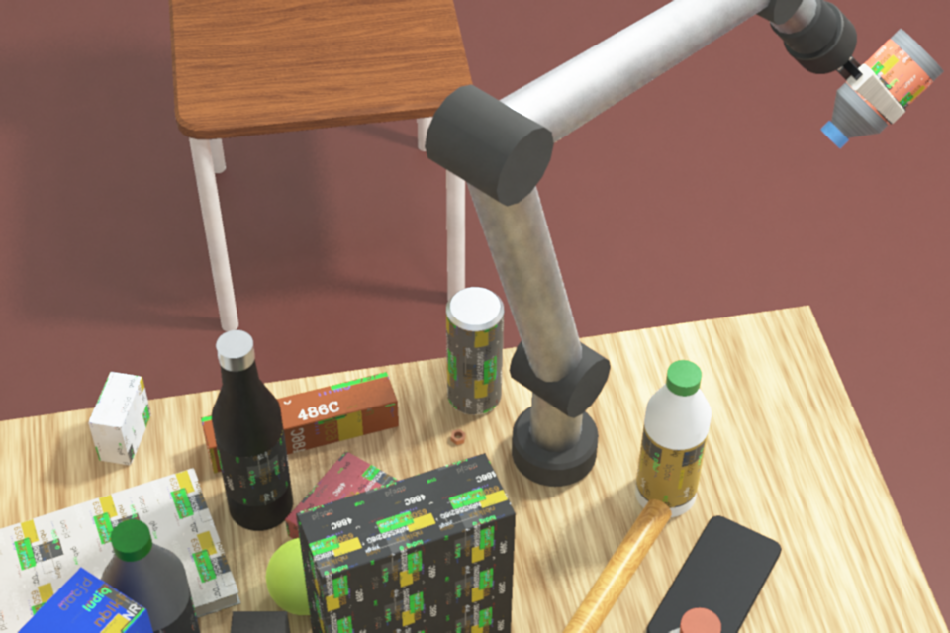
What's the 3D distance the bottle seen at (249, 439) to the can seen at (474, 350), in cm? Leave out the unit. 23
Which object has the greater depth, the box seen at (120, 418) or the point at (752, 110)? point at (752, 110)
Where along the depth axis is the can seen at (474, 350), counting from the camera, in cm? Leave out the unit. 151
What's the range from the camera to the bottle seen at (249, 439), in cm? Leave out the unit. 140
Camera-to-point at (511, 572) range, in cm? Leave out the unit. 133
